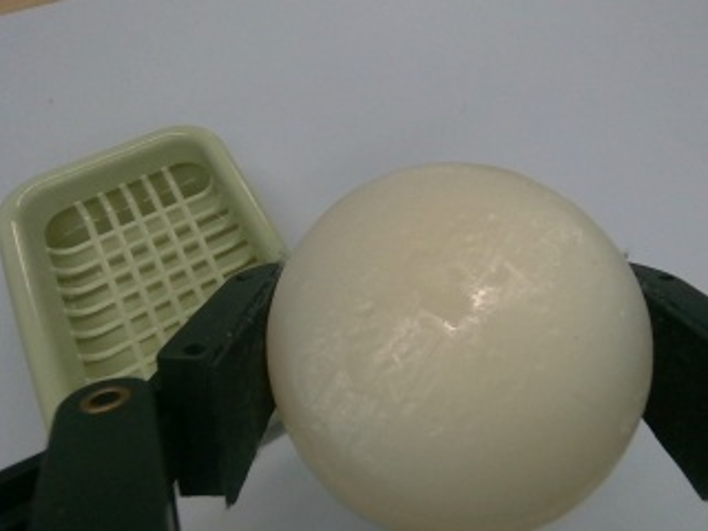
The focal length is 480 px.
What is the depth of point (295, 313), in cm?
7.4
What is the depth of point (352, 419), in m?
0.066
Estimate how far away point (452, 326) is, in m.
0.067
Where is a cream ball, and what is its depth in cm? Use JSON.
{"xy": [461, 337], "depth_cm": 6.7}
